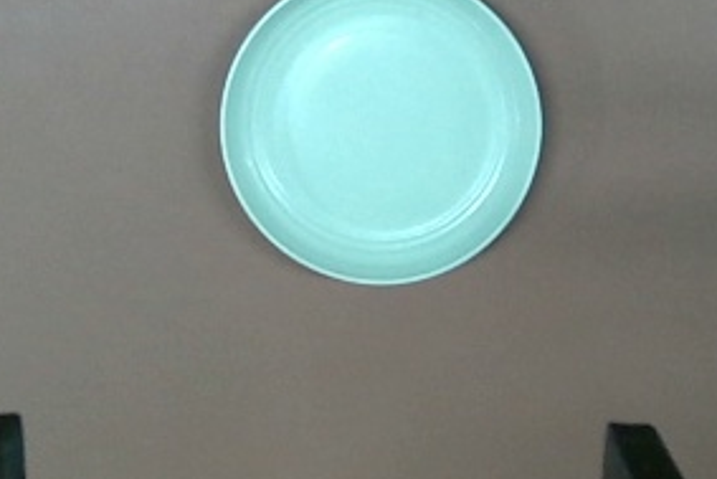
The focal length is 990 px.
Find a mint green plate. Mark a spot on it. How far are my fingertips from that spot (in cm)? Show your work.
Where the fingertips would meet: at (316, 473), depth ≈ 16.4 cm
Mint green plate: at (383, 122), depth ≈ 63.1 cm
Forward = object depth - fingertip depth = 63.1 - 16.4 = 46.7 cm
Right of the fingertips ≈ 1.4 cm
Down from the fingertips ≈ -4.9 cm
Total distance = √(forward² + right² + down²) = √(46.7² + 1.4² + (-4.9)²) = 47.0 cm
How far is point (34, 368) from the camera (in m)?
0.661
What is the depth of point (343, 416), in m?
0.660
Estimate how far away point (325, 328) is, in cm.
65.3
